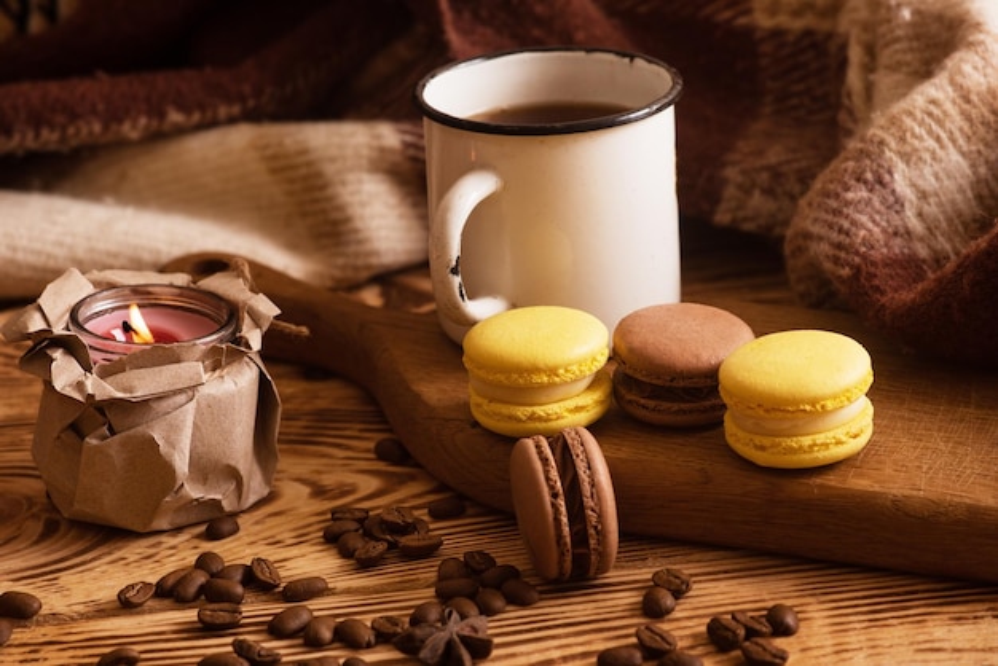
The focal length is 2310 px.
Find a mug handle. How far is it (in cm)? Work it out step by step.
Position in the image: (451, 249)
Opposite edges: (456, 324), (464, 174)
Size in the image = √((464 − 456)² + (324 − 174)²) = 150 px
True size ≈ 4.8 cm
Distance from the camera = focal length × true size / size in the image = 2310 × 4.8 / 150 = 73.9 cm
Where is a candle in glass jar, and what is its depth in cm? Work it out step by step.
Position in the image: (150, 319)
Opposite edges: (70, 324), (233, 314)
Size in the image = √((233 − 70)² + (324 − 314)²) = 163 px
True size ≈ 5.2 cm
Distance from the camera = focal length × true size / size in the image = 2310 × 5.2 / 163 = 73.7 cm
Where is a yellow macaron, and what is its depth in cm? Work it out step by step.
Position in the image: (797, 399)
Opposite edges: (727, 405), (868, 389)
Size in the image = √((868 − 727)² + (405 − 389)²) = 142 px
True size ≈ 4.1 cm
Distance from the camera = focal length × true size / size in the image = 2310 × 4.1 / 142 = 66.7 cm
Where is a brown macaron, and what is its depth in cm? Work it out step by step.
Position in the image: (565, 504)
Opposite edges: (550, 437), (581, 577)
Size in the image = √((581 − 550)² + (577 − 437)²) = 143 px
True size ≈ 4.2 cm
Distance from the camera = focal length × true size / size in the image = 2310 × 4.2 / 143 = 67.8 cm
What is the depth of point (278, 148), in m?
0.88
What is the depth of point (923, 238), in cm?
76.0
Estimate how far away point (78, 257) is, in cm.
86.0
